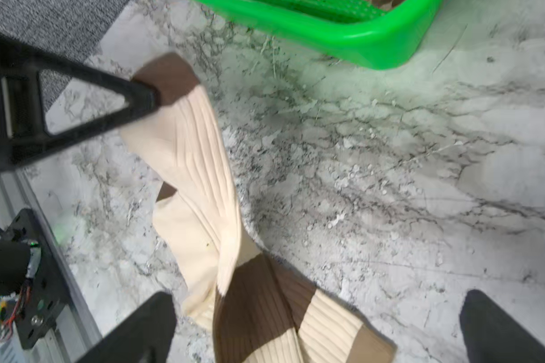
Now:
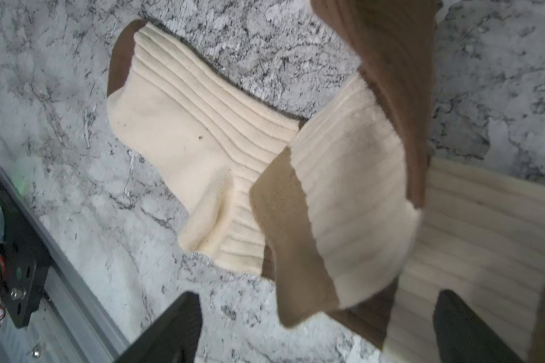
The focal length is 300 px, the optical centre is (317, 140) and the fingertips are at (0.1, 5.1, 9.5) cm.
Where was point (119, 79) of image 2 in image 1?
[167, 194]
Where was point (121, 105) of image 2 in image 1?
[163, 210]
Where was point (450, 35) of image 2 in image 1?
[336, 233]
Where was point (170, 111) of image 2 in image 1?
[194, 223]
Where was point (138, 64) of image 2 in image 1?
[183, 191]
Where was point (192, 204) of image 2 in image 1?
[192, 283]
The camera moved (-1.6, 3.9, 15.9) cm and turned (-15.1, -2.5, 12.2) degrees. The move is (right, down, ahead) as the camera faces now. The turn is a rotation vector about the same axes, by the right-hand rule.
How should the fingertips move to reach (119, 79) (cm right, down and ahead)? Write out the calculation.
In image 1: (167, 194)
Lens distortion: small
Without the rotation = (167, 194) rotated by (15.1, 2.5, -12.2) degrees = (192, 142)
Disparity in x = 192 - 119 = 73 px
Pixels from centre = 192 - 317 = -125 px
Depth = (focal length · move right - pixels from centre · move ahead) / disparity = (300 · (-1.6) - (-125) · 15.9) / 73 = (-480 - (-1987.5)) / 73 = 1507.5 / 73 = 20.7 cm
Right of the camera ≈ -13.6 cm
Down from the camera ≈ -3.9 cm
Offset = (right, down, depth) - fingertips = (-13.6, -3.9, 20.7) - (0.1, 5.1, 9.5) = (-13.7, -9.0, 11.2) cm
Between the fingers? no
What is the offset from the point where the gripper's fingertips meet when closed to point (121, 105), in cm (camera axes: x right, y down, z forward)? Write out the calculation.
In image 1: (163, 210)
Lens distortion: small
Without the rotation = (163, 210) rotated by (15.1, 2.5, -12.2) degrees = (194, 157)
Disparity in x = 194 - 121 = 73 px
Pixels from centre = 194 - 317 = -123 px
Depth = (focal length · move right - pixels from centre · move ahead) / disparity = (300 · (-1.6) - (-123) · 15.9) / 73 = (-480 - (-1955.7)) / 73 = 1475.7 / 73 = 20.2 cm
Right of the camera ≈ -13.2 cm
Down from the camera ≈ -2.2 cm
Offset = (right, down, depth) - fingertips = (-13.2, -2.2, 20.2) - (0.1, 5.1, 9.5) = (-13.3, -7.3, 10.7) cm
Between the fingers? no
